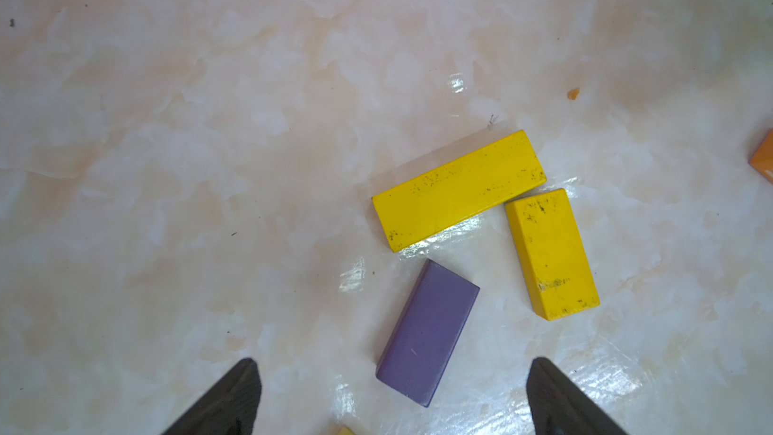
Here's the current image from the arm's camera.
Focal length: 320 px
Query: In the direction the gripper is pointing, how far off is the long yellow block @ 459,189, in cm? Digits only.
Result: 9
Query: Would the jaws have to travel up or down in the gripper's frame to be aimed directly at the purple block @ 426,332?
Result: down
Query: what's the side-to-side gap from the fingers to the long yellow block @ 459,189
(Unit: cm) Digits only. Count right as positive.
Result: 3
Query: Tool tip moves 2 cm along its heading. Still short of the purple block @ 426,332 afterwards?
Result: Yes.
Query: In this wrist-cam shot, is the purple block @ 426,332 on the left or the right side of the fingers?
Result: right
